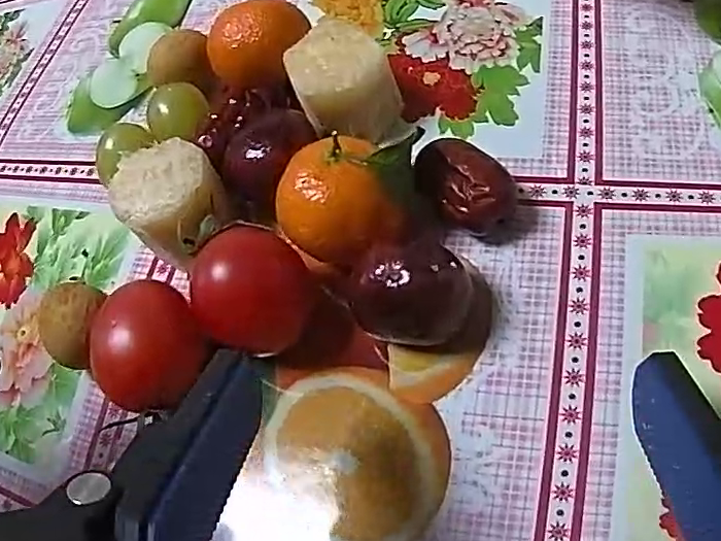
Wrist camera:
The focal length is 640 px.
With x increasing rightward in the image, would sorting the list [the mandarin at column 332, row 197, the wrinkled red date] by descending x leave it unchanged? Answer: no
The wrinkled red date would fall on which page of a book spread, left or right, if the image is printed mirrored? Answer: left
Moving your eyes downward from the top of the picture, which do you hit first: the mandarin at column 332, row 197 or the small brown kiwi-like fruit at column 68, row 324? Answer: the mandarin
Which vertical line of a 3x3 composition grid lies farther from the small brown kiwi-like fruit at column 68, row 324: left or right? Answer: right
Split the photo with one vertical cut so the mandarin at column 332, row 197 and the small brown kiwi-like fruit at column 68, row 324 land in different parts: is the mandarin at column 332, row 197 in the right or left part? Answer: right
